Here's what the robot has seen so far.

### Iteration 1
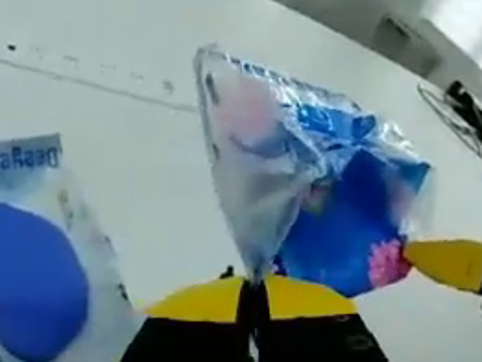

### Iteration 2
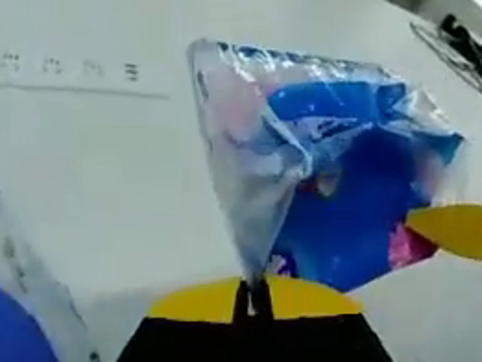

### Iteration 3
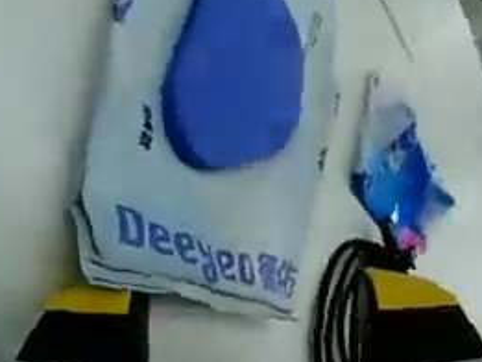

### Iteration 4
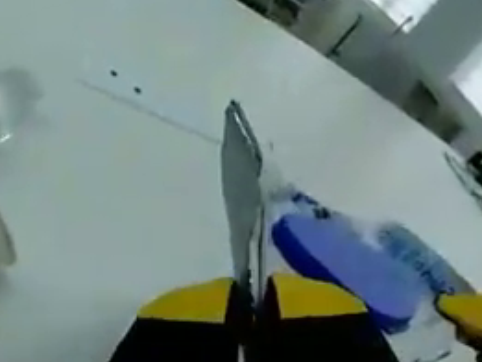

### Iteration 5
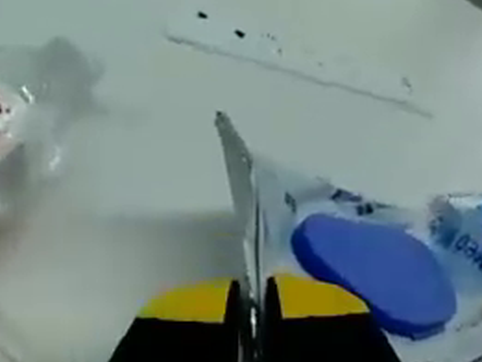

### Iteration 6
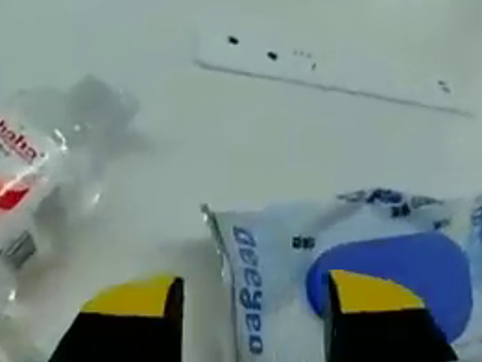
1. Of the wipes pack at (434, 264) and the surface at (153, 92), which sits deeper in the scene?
surface at (153, 92)
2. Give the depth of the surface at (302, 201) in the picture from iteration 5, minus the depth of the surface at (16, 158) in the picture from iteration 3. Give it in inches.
3.8
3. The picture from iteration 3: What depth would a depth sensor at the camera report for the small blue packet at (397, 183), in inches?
11.4
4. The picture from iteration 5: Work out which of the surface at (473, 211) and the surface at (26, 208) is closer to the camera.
surface at (26, 208)
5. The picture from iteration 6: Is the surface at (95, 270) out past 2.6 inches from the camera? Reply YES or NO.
YES.
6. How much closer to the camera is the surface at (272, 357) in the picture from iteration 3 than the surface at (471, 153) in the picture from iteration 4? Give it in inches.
84.2
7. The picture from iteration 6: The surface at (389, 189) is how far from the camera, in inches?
9.5
